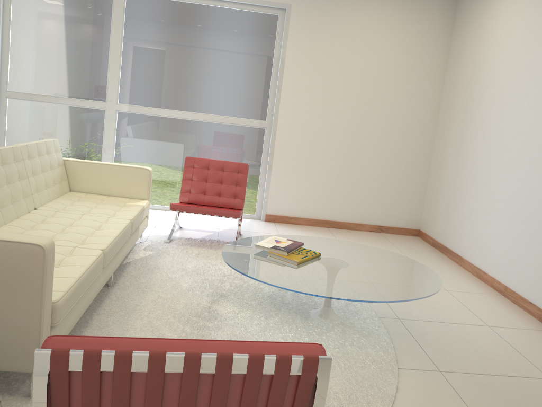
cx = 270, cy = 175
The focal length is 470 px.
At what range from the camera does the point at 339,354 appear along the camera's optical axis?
111 inches

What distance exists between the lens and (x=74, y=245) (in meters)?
2.91

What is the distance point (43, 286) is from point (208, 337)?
1.15m

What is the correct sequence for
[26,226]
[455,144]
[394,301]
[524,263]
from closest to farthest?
[394,301]
[26,226]
[524,263]
[455,144]

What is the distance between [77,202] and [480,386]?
3269mm

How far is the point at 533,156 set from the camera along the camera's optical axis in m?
4.07

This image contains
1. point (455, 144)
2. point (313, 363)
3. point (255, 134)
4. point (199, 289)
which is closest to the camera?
point (313, 363)

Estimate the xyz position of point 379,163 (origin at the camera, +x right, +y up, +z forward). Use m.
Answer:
(1.40, 0.16, 6.05)

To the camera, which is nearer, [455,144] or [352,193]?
[455,144]

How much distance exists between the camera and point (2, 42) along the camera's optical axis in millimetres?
5538

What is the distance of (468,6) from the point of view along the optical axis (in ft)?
18.2

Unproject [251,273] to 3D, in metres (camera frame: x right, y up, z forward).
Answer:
(-0.12, -0.60, 2.87)

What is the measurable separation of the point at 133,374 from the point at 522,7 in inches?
189

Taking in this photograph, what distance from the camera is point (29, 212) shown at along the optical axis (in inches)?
137

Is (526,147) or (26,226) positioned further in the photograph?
(526,147)

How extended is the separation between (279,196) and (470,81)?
8.63ft

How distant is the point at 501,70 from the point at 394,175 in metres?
1.88

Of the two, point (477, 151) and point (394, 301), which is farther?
point (477, 151)

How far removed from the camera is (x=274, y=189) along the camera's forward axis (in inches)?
236

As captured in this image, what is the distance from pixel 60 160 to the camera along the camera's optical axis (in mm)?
4230

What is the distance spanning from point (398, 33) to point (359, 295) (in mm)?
4112

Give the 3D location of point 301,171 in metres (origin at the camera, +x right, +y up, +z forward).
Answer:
(0.39, 0.06, 5.98)

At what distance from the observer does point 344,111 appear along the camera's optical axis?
19.4ft
